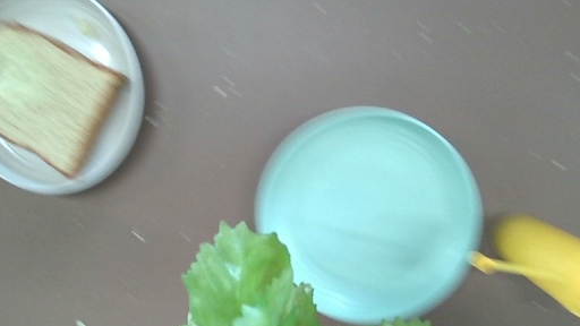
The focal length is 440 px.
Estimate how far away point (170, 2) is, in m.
0.41
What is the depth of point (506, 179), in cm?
40.3
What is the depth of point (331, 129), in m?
0.40
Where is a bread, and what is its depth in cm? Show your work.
Location: (44, 96)
Endpoints: (9, 140), (60, 42)
Size in the image = √((60 - 9)² + (140 - 42)²) = 110 px
Real size ≈ 10.9 cm
Depth = focal length · real size / size in the image = 440 · 10.9 / 110 = 43.6 cm
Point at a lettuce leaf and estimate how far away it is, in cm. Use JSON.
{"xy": [248, 309], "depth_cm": 14.4}
